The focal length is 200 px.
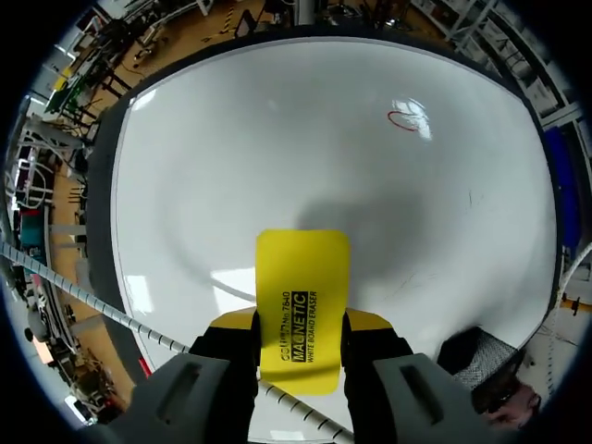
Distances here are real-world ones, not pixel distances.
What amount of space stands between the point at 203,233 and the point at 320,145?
0.438 ft

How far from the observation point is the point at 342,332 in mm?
86

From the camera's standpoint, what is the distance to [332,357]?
0.085m

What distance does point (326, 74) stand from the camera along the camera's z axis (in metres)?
0.165

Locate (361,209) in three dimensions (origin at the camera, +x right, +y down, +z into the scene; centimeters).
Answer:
(5.1, -1.5, 16.1)

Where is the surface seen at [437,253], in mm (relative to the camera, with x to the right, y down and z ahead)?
(135, 27, 156)

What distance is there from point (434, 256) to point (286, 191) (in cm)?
15.4

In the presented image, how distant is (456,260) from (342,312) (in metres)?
0.158

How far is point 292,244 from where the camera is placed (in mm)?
92

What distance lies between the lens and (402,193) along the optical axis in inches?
6.27

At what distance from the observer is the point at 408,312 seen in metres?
0.156

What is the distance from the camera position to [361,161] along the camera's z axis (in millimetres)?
162

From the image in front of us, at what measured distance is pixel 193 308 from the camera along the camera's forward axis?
165 mm

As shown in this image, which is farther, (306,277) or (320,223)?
(320,223)

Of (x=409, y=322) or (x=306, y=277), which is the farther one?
(x=409, y=322)

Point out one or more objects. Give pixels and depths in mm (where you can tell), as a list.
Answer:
- holder (480, 356)
- eraser (302, 297): 89 mm
